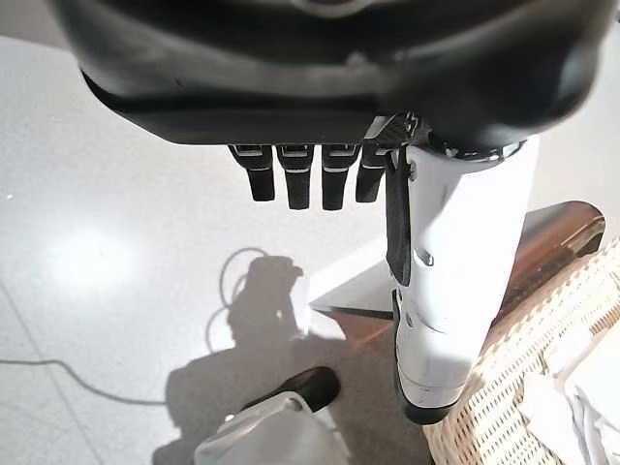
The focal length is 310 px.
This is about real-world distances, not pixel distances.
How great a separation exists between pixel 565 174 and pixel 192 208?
73.3 centimetres

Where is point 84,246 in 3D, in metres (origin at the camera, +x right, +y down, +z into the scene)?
(-0.404, 0.033, 0.546)

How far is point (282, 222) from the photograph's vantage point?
0.596 m

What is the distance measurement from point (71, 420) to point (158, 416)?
127 mm

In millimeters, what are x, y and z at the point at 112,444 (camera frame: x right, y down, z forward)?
(-322, 338, 492)

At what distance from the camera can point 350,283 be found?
23.38 inches

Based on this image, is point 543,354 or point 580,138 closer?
point 543,354

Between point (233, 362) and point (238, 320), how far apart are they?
0.231 feet

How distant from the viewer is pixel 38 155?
565 mm

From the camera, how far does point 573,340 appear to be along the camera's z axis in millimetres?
312

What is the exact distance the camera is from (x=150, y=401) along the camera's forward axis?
1.679 feet

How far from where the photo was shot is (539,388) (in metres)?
0.286

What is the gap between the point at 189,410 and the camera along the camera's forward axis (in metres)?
0.518

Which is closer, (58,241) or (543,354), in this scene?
(543,354)

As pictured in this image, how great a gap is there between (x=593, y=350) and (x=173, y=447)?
58.1 cm

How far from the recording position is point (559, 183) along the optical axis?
0.631 m

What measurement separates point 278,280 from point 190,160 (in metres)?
0.282

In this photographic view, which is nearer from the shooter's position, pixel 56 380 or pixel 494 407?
pixel 494 407

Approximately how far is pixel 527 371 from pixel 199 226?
51.9cm

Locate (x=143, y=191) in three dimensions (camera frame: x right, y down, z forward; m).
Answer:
(-0.320, -0.066, 0.578)

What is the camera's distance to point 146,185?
58.0 centimetres
